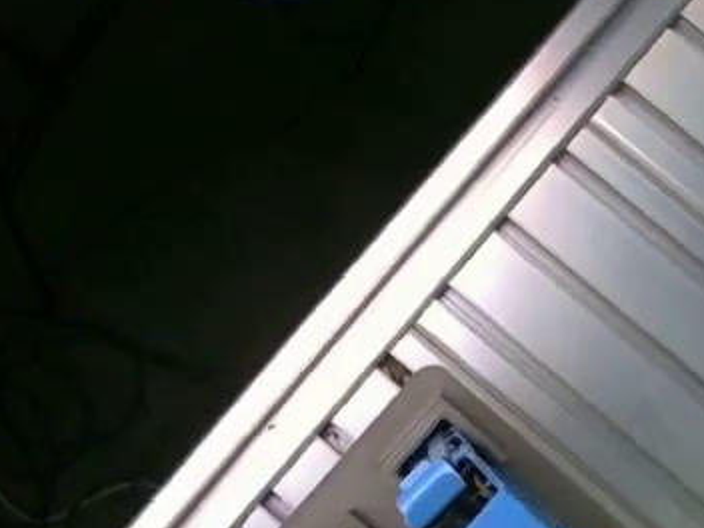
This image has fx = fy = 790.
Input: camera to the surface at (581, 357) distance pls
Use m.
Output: Around 0.34 metres.
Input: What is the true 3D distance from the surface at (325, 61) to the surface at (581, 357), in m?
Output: Around 0.97 metres.
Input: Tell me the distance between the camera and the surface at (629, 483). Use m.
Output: Around 0.33 metres.
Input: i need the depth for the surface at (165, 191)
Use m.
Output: Around 1.23 metres.
